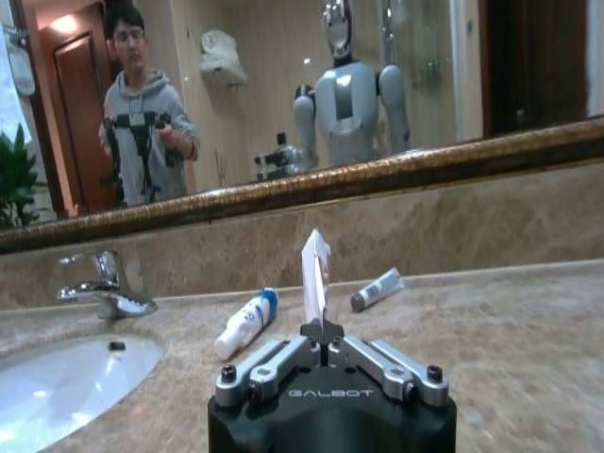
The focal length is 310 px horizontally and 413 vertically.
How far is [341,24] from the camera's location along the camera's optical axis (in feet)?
4.330

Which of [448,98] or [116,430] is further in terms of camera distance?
[448,98]

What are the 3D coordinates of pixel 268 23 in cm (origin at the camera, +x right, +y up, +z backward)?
(-34.9, 153.9, -300.4)

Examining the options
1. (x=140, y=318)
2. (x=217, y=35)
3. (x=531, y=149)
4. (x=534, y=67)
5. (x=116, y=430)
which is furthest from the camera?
(x=217, y=35)

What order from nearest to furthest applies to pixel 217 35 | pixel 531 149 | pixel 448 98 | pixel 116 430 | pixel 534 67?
pixel 116 430 → pixel 531 149 → pixel 534 67 → pixel 448 98 → pixel 217 35

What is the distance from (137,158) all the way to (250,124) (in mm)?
1648

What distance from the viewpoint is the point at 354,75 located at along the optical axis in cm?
135.5

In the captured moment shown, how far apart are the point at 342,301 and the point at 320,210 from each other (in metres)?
0.149

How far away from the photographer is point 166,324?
60.6cm

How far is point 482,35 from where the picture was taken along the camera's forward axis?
1474 mm

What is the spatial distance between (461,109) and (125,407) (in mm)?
2224

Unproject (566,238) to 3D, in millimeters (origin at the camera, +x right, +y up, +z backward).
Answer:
(449, -7, -522)

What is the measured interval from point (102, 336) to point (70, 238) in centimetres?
31.4

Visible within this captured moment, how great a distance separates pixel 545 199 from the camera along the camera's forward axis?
0.523 metres

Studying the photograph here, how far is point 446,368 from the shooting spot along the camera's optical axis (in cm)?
34.5

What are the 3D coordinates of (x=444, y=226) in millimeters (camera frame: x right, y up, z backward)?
(259, 8, -568)

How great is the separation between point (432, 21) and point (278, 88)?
148.1 centimetres

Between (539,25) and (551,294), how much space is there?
46.23 inches

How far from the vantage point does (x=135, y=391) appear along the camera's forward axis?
415 mm

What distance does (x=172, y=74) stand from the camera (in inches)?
86.34

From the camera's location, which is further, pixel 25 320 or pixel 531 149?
pixel 25 320

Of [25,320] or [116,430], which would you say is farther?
[25,320]

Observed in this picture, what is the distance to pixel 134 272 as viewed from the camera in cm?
76.3
